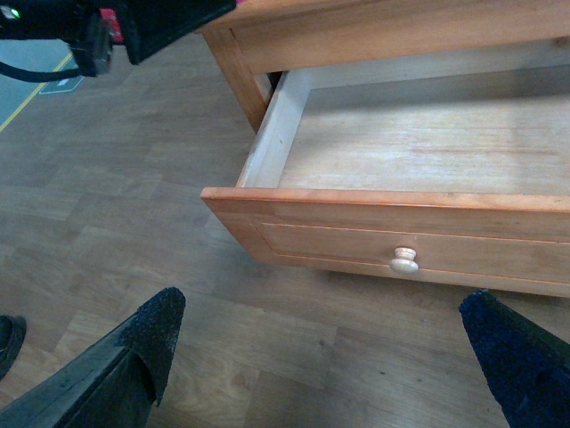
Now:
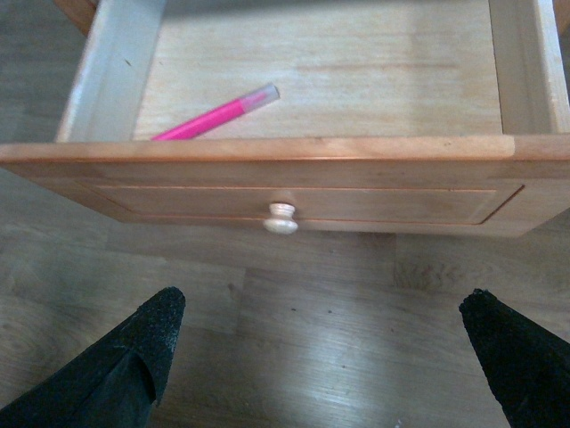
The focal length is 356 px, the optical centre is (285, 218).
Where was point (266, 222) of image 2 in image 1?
[393, 261]
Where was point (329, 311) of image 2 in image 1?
[419, 380]
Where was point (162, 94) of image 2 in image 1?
[301, 165]
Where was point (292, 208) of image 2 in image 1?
[414, 252]
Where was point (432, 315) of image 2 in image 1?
hidden
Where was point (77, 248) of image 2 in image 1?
[187, 292]
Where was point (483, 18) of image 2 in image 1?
out of view
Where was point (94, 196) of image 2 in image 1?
[253, 232]
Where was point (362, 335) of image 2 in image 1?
[454, 410]
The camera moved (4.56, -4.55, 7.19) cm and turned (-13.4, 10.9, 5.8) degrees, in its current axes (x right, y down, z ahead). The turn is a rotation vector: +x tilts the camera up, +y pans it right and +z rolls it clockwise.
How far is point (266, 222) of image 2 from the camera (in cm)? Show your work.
Same point in image 1: (393, 261)
Lens distortion: small
With the camera's turn undone = (393, 261) rotated by (13.4, -10.9, -5.8) degrees = (322, 170)
Disparity in x = 322 - 266 = 56 px
Pixels from centre = 322 - 285 = 37 px
Depth = (focal length × move right - pixels from centre × move ahead) / disparity = (356 × 4.56 - 37 × 7.19) / 56 = (1623.36 - 266.03) / 56 = 1357.33 / 56 = 24.2 cm
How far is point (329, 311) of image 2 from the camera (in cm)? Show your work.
Same point in image 1: (419, 380)
Lens distortion: small
With the camera's turn undone = (419, 380) rotated by (13.4, -10.9, -5.8) degrees = (349, 273)
Disparity in y = 273 - 311 = -38 px
Pixels from centre = 273 - 218 = 55 px
Depth = (focal length × move down - pixels from centre × move ahead) / disparity = (356 × (-4.55) - 55 × 7.19) / (-38) = (-1619.8 - 395.45) / (-38) = -2015.25 / (-38) = 53.0 cm
